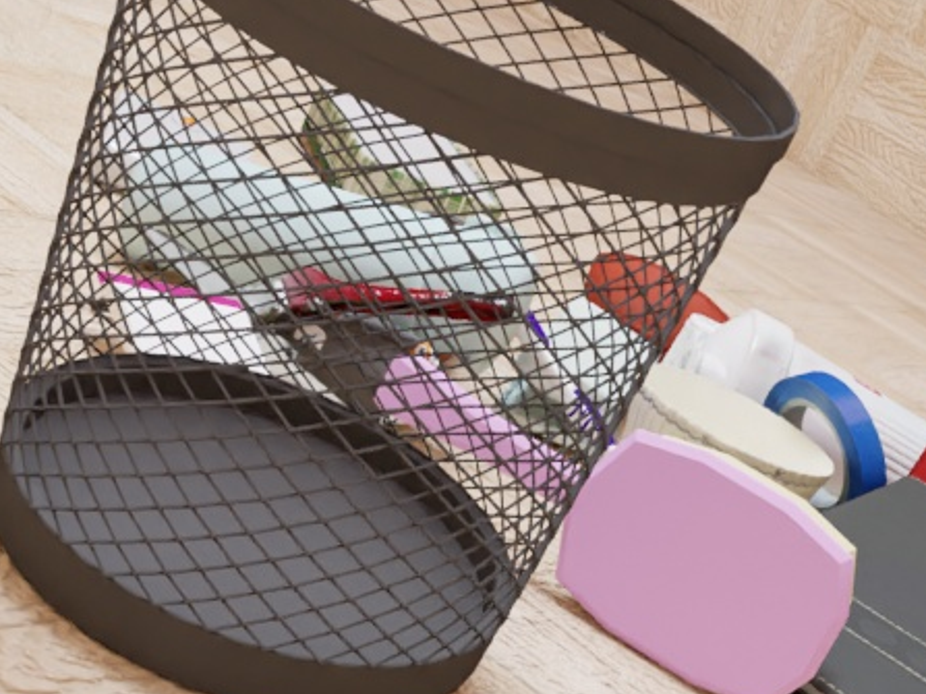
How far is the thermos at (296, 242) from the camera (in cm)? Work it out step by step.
Opposite edges: (126, 176), (535, 293)
Physical span across the line of sight ≈ 21.6 cm
Span in the image = sqrt((535 - 126)^2 + (293 - 176)^2) = 425 px
Focal length ≈ 1900 px
Depth = focal length * physical span / span in the image = 1900 * 21.6 / 425 = 96.6 cm
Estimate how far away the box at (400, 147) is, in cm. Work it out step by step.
Opposite edges: (303, 123), (501, 214)
Physical span across the line of sight ≈ 15.8 cm
Span in the image = sqrt((501 - 303)^2 + (214 - 123)^2) = 218 px
Depth = focal length * physical span / span in the image = 1900 * 15.8 / 218 = 137.7 cm
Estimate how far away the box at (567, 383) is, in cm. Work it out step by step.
Opposite edges: (608, 311), (534, 434)
Physical span across the line of sight ≈ 8.4 cm
Span in the image = sqrt((608 - 534)^2 + (434 - 311)^2) = 144 px
Depth = focal length * physical span / span in the image = 1900 * 8.4 / 144 = 110.8 cm
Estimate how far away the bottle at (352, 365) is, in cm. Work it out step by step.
Opposite edges: (269, 326), (382, 382)
Physical span across the line of sight ≈ 6.1 cm
Span in the image = sqrt((382 - 269)^2 + (382 - 326)^2) = 126 px
Depth = focal length * physical span / span in the image = 1900 * 6.1 / 126 = 92.0 cm
